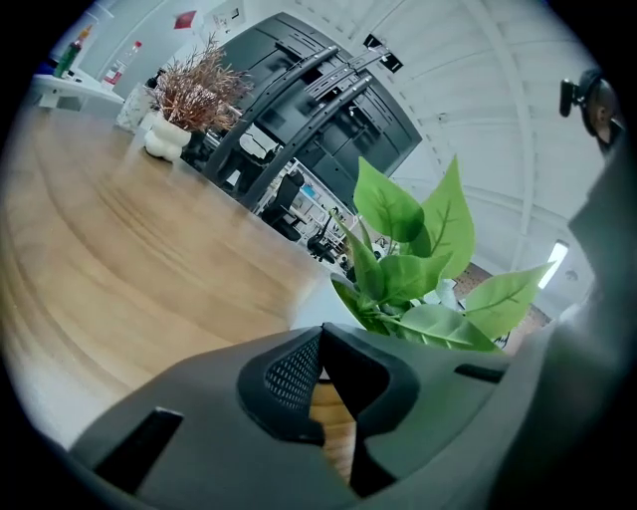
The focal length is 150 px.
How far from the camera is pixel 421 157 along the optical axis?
2093mm

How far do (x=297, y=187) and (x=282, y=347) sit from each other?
2.133m

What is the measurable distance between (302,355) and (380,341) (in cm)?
4.6

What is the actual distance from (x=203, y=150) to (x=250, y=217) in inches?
98.22

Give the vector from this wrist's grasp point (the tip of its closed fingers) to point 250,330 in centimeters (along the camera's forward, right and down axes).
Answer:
(1.6, -7.3, 1.9)

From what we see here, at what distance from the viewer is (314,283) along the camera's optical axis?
0.337 m

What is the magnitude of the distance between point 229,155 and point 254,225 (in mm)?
1458

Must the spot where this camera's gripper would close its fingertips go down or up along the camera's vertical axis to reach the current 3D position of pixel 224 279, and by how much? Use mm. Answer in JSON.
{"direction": "up", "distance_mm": 24}

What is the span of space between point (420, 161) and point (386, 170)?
2.424m

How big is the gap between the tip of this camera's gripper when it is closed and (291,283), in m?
0.163

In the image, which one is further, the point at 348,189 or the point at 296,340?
the point at 348,189

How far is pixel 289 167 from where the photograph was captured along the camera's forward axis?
2.349 metres

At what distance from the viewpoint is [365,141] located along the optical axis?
0.631 meters

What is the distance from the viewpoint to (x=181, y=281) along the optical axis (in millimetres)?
105

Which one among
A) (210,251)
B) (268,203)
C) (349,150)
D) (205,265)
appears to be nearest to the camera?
(205,265)

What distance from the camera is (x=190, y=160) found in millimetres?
1617

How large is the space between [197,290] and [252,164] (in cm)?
162.8

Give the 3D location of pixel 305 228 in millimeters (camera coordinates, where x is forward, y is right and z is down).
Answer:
(3109, -296, -518)

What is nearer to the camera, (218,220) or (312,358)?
(312,358)

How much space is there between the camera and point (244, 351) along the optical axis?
0.219 ft

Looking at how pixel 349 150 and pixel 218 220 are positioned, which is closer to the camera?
pixel 218 220

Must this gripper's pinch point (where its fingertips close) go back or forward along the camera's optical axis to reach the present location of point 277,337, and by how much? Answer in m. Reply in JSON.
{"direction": "back", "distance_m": 0.025}

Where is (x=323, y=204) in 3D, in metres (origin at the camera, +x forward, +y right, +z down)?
(3.570, 0.116, -1.188)

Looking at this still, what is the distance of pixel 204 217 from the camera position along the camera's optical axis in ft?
0.674

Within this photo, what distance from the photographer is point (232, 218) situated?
28.3 centimetres

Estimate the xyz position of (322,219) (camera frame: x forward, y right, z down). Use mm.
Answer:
(3319, 84, -756)

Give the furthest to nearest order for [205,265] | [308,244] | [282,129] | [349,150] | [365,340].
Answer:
[308,244] → [349,150] → [282,129] → [205,265] → [365,340]
